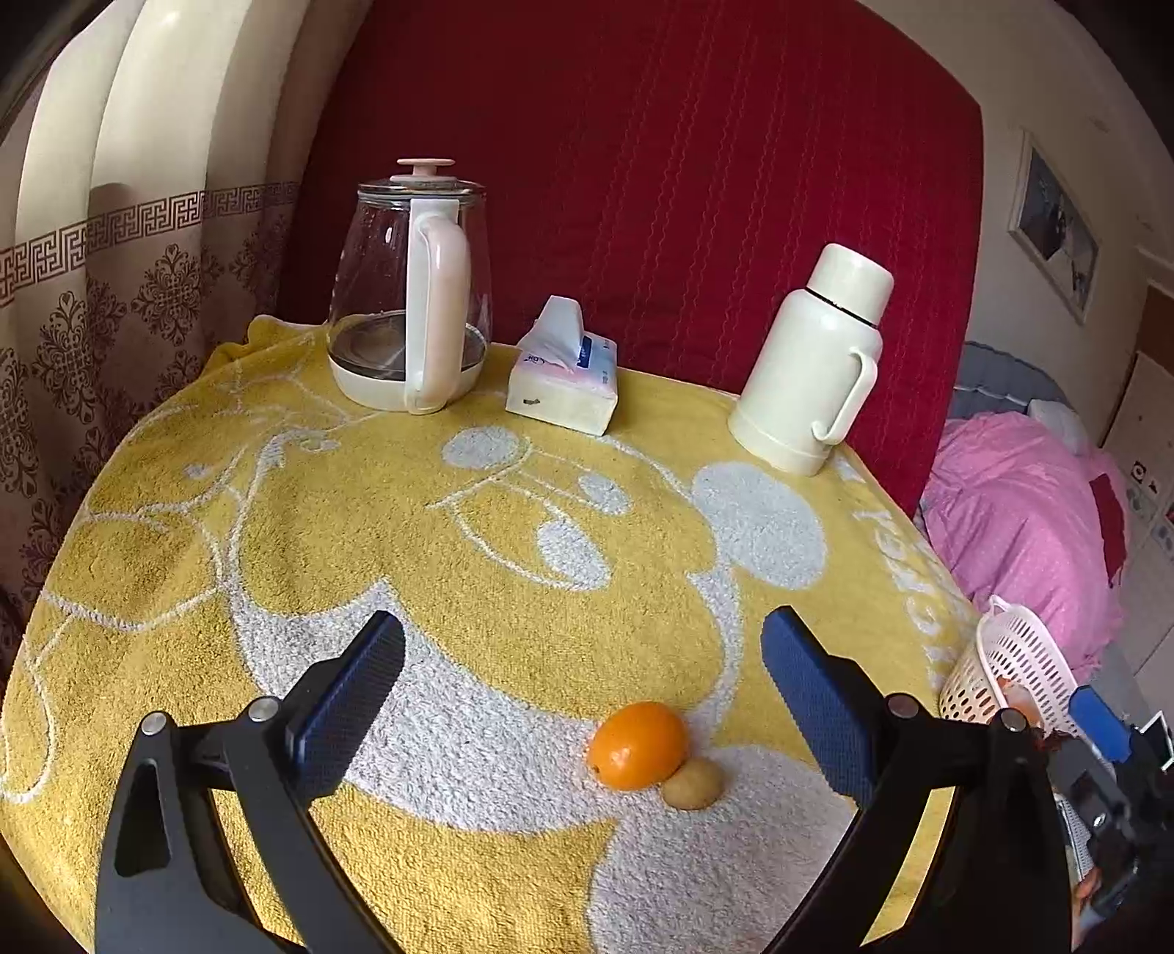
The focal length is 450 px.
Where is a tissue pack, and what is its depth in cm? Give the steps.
Location: (577, 395)
Opposite edges: (516, 362), (616, 390)
Apparent size = √((616 - 516)² + (390 - 362)²) = 104 px
True size ≈ 8.8 cm
Depth = focal length · true size / apparent size = 450 · 8.8 / 104 = 38.1 cm
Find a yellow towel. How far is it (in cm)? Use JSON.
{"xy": [560, 577], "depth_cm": 26.2}
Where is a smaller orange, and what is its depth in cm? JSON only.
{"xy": [642, 743], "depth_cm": 16.0}
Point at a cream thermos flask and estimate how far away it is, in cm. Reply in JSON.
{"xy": [813, 376], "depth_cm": 39.5}
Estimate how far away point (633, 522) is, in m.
0.309
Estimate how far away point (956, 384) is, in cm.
113.8
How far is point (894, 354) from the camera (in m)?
0.921
